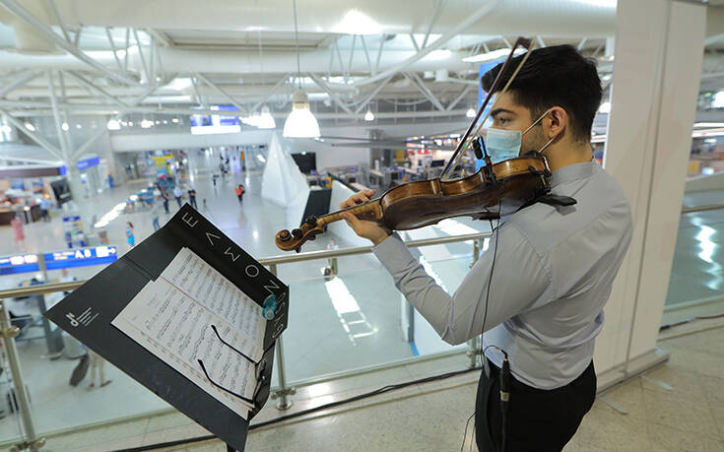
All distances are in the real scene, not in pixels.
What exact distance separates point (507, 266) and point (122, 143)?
2762cm

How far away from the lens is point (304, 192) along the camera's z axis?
14.3 meters

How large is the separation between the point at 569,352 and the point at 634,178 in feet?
4.62

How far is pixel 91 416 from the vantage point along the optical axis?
6.68 ft

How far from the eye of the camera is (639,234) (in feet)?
6.98

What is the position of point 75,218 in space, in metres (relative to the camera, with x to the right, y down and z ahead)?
(-10.17, -0.28, 13.37)

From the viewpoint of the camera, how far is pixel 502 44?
966 cm

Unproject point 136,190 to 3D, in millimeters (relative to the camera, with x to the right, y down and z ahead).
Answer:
(-12986, -2041, 21688)

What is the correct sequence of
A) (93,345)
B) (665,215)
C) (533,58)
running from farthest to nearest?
1. (665,215)
2. (533,58)
3. (93,345)

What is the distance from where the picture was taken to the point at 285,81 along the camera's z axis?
1321 cm

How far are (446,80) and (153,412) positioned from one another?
1159cm

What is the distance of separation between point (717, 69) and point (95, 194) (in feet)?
86.2

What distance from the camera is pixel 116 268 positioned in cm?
93

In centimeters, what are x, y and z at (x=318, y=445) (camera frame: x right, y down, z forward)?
(-22, 111, 191)

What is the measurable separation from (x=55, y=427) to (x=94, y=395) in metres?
0.20

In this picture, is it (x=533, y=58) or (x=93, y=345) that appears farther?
(x=533, y=58)

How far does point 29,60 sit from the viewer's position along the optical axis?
291 inches

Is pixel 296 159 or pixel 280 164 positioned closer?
pixel 280 164

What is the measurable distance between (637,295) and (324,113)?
74.5 ft

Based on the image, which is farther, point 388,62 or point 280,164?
point 280,164

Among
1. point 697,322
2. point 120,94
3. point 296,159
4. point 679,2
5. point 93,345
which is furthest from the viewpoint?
point 296,159

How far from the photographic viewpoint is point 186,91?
42.8ft

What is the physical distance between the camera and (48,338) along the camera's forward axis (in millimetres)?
1998
